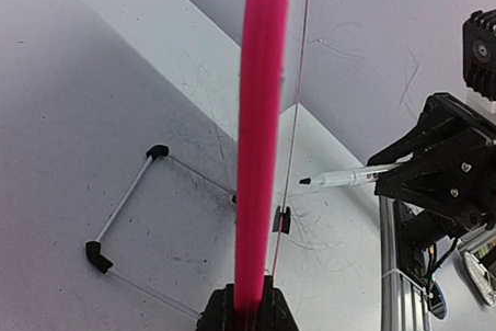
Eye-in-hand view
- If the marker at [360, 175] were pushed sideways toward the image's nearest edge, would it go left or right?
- Right
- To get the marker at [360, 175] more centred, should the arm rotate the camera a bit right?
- Yes
